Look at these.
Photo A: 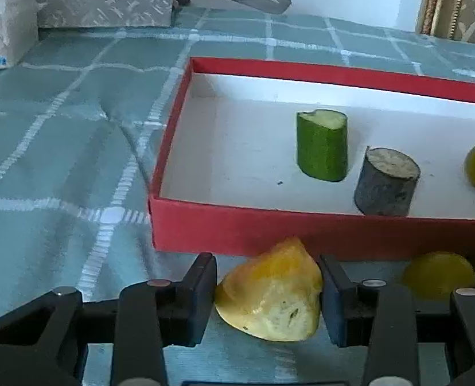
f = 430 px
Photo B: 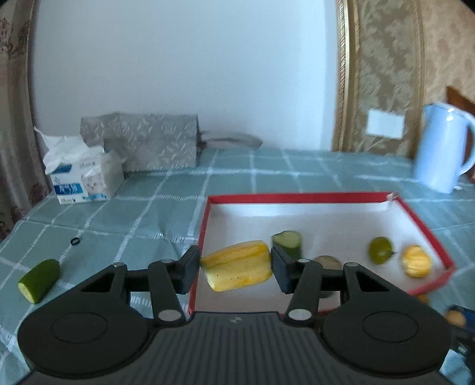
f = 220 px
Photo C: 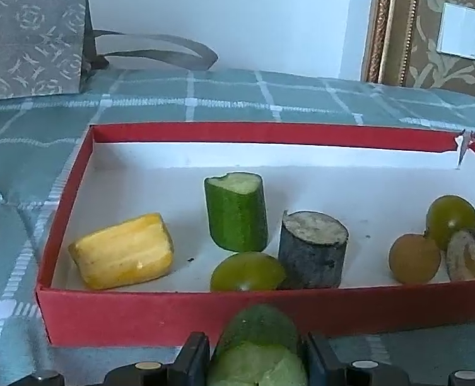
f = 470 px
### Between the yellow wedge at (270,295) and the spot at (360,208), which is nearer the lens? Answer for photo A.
the yellow wedge at (270,295)

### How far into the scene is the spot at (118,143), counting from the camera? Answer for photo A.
about 11.3 in

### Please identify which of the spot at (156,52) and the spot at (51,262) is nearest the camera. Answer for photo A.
the spot at (51,262)

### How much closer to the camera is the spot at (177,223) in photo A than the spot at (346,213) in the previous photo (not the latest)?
5.0 in

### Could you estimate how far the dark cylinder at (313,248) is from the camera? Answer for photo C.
about 8.6 in

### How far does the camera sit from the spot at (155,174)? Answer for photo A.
about 8.3 in

